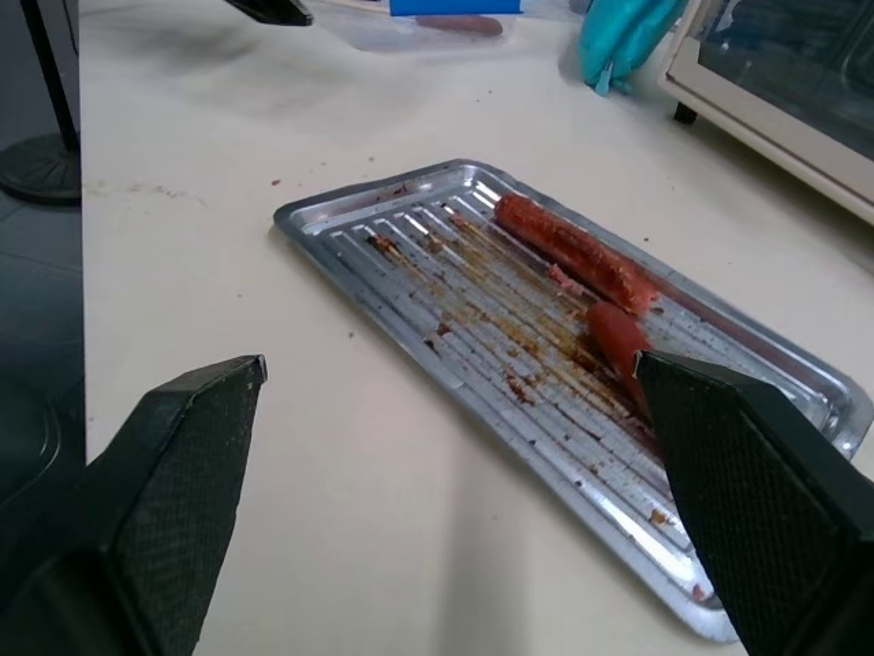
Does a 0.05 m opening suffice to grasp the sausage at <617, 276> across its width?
yes
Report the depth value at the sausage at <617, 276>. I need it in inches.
Somewhere near 9.6 in.
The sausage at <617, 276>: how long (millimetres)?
Looks like 91 mm.
